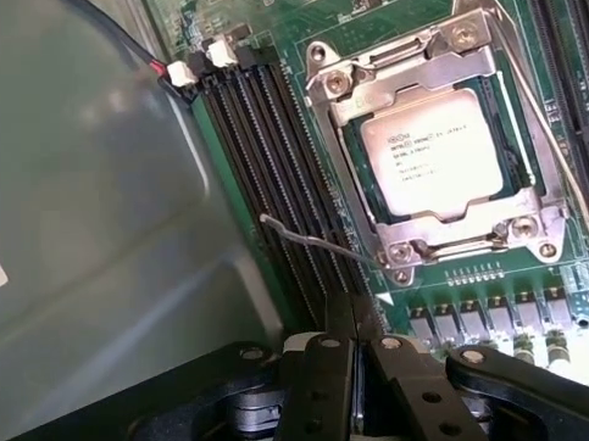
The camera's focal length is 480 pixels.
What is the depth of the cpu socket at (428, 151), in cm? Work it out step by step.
True size ≈ 7.5 cm
Edge pixels: (340, 186), (532, 111)
Size in the image = √((532 - 340)² + (186 - 111)²) = 206 px
Depth = focal length · true size / size in the image = 480 · 7.5 / 206 = 17.5 cm
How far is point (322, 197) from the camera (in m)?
0.197
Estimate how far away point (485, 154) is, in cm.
16.5
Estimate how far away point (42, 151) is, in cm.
14.3
